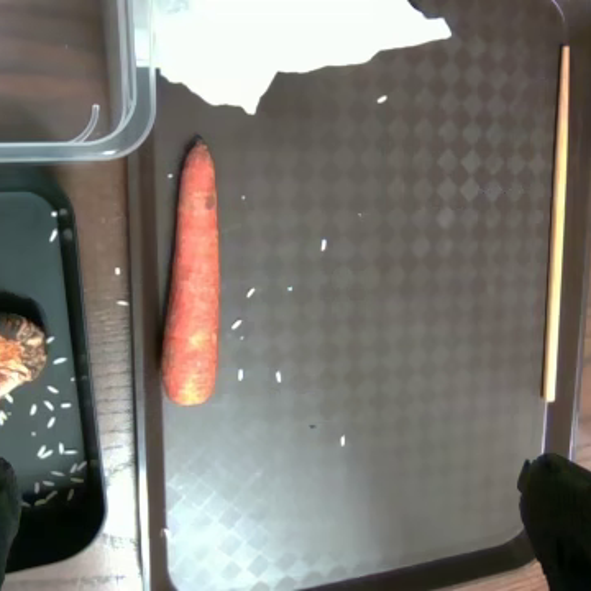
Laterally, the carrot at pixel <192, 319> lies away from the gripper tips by 42 millimeters to the left.
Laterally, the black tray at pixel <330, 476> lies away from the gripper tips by 36 millimeters to the right.
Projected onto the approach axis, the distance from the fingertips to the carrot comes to 172 millimeters.
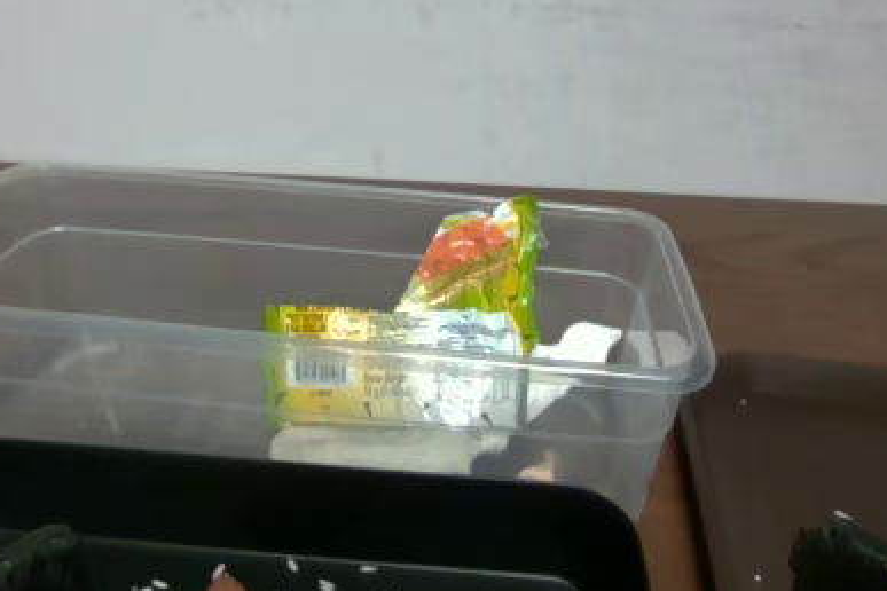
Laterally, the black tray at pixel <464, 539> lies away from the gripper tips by 6 millimeters to the right.
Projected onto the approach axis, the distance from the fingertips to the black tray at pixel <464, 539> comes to 144 millimeters.
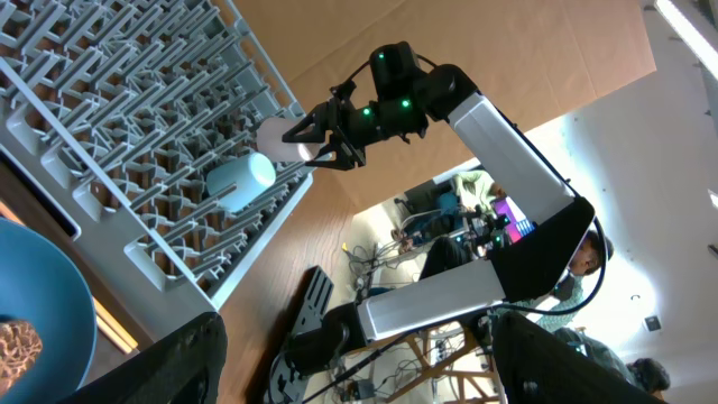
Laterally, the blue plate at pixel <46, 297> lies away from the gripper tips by 288 millimeters to the left.
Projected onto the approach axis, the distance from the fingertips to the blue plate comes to 186 millimeters.
